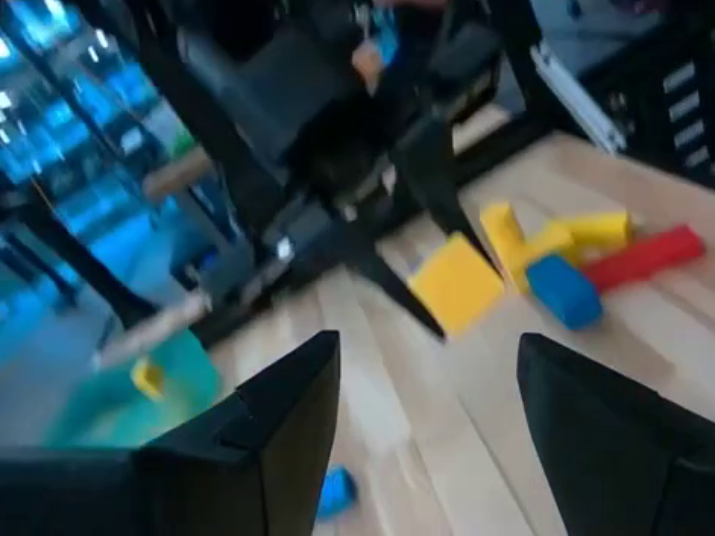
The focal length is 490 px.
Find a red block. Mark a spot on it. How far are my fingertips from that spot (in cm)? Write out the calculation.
Where the fingertips would meet: at (432, 353), depth: about 11.0 cm
Red block: at (661, 252), depth: about 37.3 cm
Forward = object depth - fingertip depth = 37.3 - 11.0 = 26.3 cm
Right of the fingertips: about 19.9 cm
Down from the fingertips: about -3.0 cm
Straight-line distance = sqrt(forward^2 + right^2 + down^2) = sqrt(26.3^2 + 19.9^2 + (-3.0)^2) = 33.1 cm
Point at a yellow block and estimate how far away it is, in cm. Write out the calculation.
Position in the image: (459, 286)
Opposite edges: (431, 257), (480, 314)
Span in pixels = sqrt((480 - 431)^2 + (314 - 257)^2) = 75 px
True span: about 3.1 cm
Distance = focal length * true span / span in pixels = 490 * 3.1 / 75 = 20.3 cm
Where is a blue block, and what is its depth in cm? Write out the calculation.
Position in the image: (562, 287)
Opposite edges: (536, 262), (594, 320)
Span in pixels = sqrt((594 - 536)^2 + (320 - 262)^2) = 82 px
True span: about 6.4 cm
Distance = focal length * true span / span in pixels = 490 * 6.4 / 82 = 38.2 cm
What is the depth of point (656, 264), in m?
0.373
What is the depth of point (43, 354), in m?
3.495
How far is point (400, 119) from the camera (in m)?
0.233
